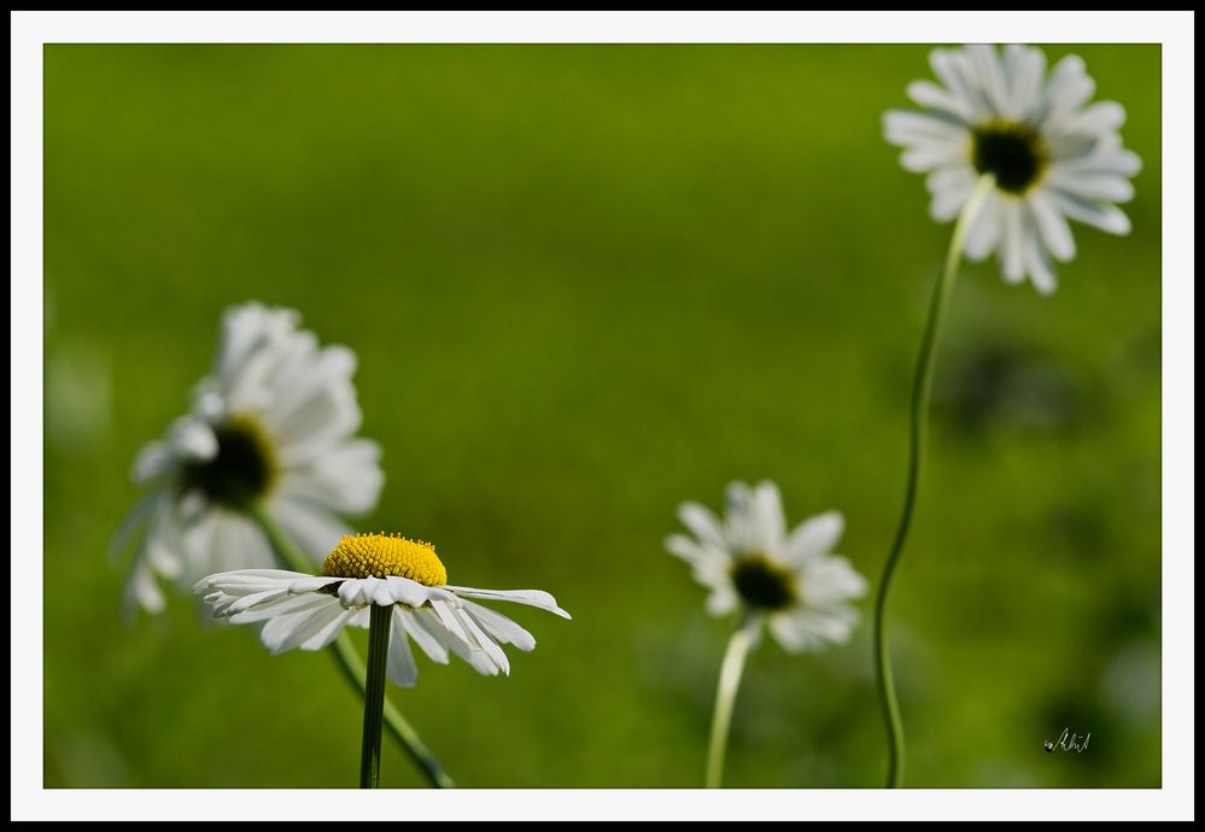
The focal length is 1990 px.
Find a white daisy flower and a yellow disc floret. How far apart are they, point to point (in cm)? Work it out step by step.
White daisy flower: at (378, 585), depth ≈ 30.0 cm
Yellow disc floret: at (385, 558), depth ≈ 32.1 cm
Offset in the image plane ≈ 0.3 cm
Depth offset = 32.1 - 30.0 = 2.1 cm
Straight-line distance = √(offset in the image plane² + depth offset²) = √(0.3² + 2.1²) = 2.1 cm
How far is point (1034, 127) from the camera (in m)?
0.40
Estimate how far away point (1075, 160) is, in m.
0.40
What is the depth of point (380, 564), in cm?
31.9
